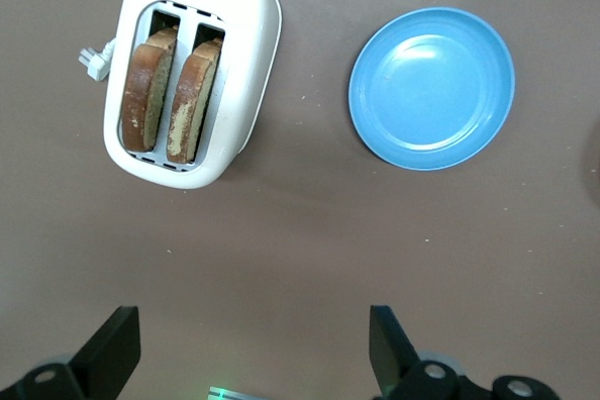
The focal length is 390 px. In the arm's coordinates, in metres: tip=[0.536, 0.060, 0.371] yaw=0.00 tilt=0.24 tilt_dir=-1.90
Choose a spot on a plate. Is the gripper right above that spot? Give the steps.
Plate: at (432, 83)
Going straight down, the gripper lands at: (293, 125)
Error right in the picture ≈ 0.176 m
Error up in the picture ≈ 0.053 m
Picture right, in the arm's axes = (cos(yaw), sin(yaw)) = (cos(0.00), sin(0.00)) = (1.000, 0.000)
Picture up, in the arm's axes = (-sin(yaw), cos(yaw)) = (0.000, 1.000)
Move = error right * picture right + error up * picture up = 0.176 * (1.000, 0.000) + 0.053 * (0.000, 1.000) = (0.176, 0.053) m
New position = tip + move = (0.536, 0.060) + (0.176, 0.053) = (0.712, 0.113) m
Length of the move = sqrt(0.176^2 + 0.053^2) = 0.184 m
Lined up (within 0.02 m)? 0.184 >= 0.02, so no
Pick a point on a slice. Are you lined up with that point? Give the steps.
Slice: at (145, 88)
Going straight down, the gripper lands at: (293, 125)
Error right in the picture ≈ -0.109 m
Error up in the picture ≈ 0.075 m
Picture right, in the arm's axes = (cos(yaw), sin(yaw)) = (cos(0.00), sin(0.00)) = (1.000, 0.000)
Picture up, in the arm's axes = (-sin(yaw), cos(yaw)) = (0.000, 1.000)
Move = error right * picture right + error up * picture up = -0.109 * (1.000, 0.000) + 0.075 * (0.000, 1.000) = (-0.109, 0.075) m
New position = tip + move = (0.536, 0.060) + (-0.109, 0.075) = (0.427, 0.135) m
Length of the move = sqrt((-0.109)^2 + 0.075^2) = 0.132 m
Lined up (within 0.02 m)? 0.132 >= 0.02, so no
